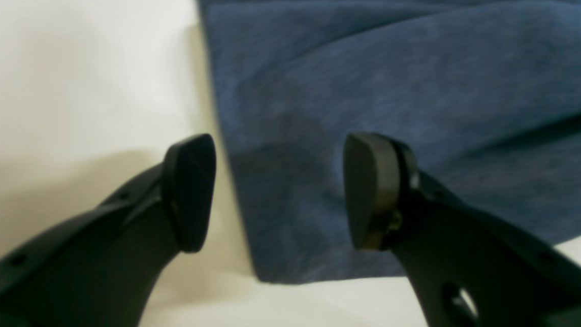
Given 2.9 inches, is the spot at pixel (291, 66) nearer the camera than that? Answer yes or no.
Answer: No.
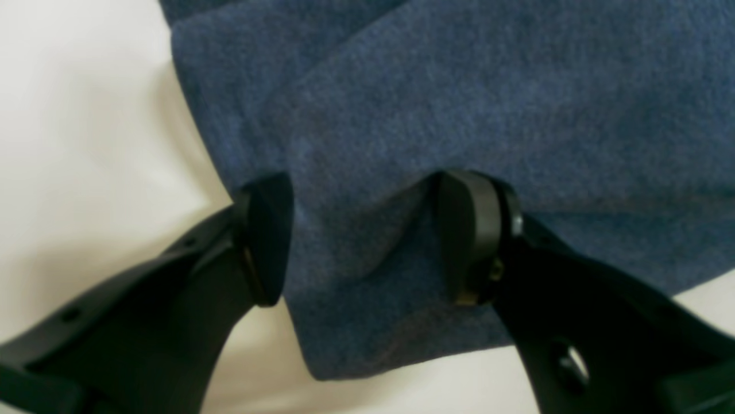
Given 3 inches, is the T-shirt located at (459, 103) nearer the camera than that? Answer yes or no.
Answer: No.
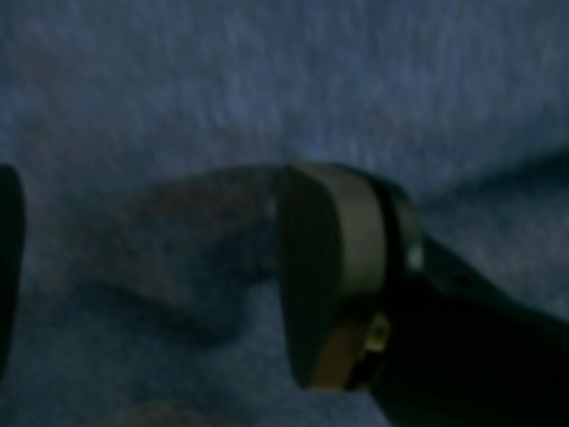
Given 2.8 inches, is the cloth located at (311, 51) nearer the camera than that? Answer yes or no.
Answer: No.
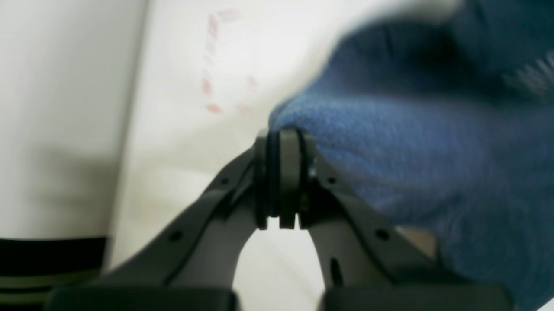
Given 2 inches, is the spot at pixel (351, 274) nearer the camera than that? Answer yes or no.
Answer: No.
